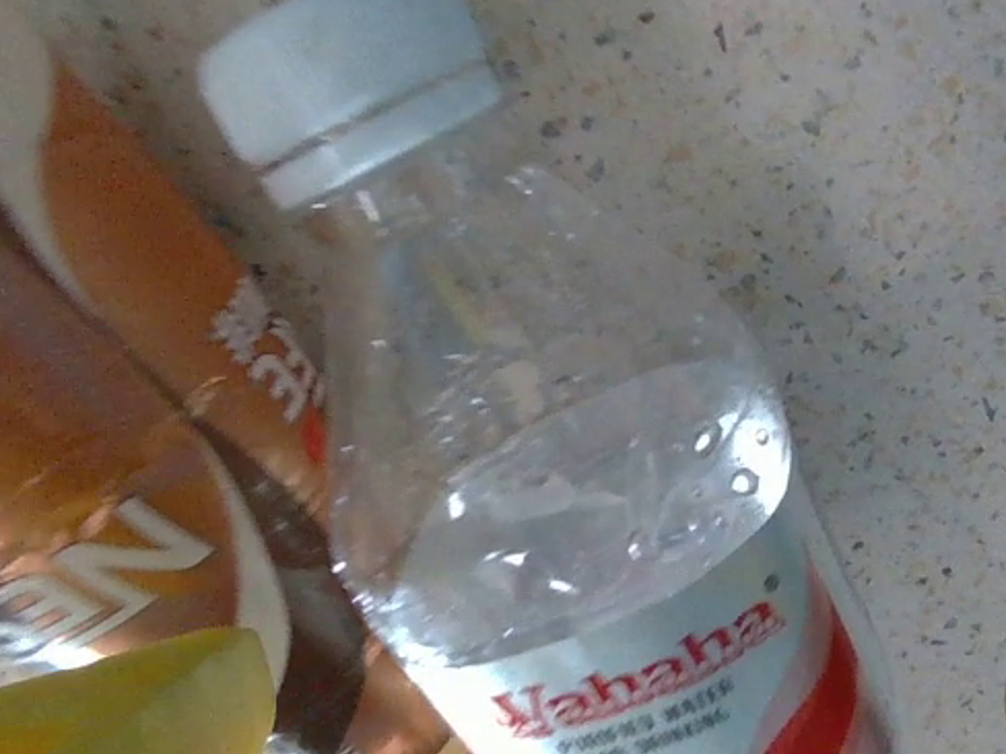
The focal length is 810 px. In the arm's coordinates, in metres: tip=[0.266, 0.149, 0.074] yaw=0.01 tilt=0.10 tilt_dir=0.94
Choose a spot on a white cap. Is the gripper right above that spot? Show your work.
White cap: at (363, 69)
Going straight down, the gripper lands at: (637, 664)
Offset right in the image ≈ -0.027 m
Offset up in the image ≈ 0.064 m
Image right, in the arm's axes = (cos(yaw), sin(yaw)) = (cos(0.01), sin(0.01)) = (1.000, 0.010)
Image up, in the arm's axes = (-sin(yaw), cos(yaw)) = (-0.010, 1.000)
Move = offset right × image right + offset up × image up = -0.027 × (1.000, 0.010) + 0.064 × (-0.010, 1.000) = (-0.028, 0.064) m
Goal = tip + move = (0.266, 0.149) + (-0.028, 0.064) = (0.238, 0.213) m
Length of the move = √((-0.028)² + 0.064²) = 0.070 m
Lined up (within 0.02 m)? 0.070 ≥ 0.02, so no
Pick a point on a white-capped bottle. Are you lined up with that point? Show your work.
White-capped bottle: at (578, 534)
Going straight down, the gripper lands at: (637, 664)
Offset right in the image ≈ -0.006 m
Offset up in the image ≈ 0.015 m
Image right, in the arm's axes = (cos(yaw), sin(yaw)) = (cos(0.01), sin(0.01)) = (1.000, 0.010)
Image up, in the arm's axes = (-sin(yaw), cos(yaw)) = (-0.010, 1.000)
Move = offset right × image right + offset up × image up = -0.006 × (1.000, 0.010) + 0.015 × (-0.010, 1.000) = (-0.006, 0.015) m
Goal = tip + move = (0.266, 0.149) + (-0.006, 0.015) = (0.260, 0.164) m
Length of the move = √((-0.006)² + 0.015²) = 0.016 m
Lined up (within 0.02 m)? 0.016 < 0.02, so yes
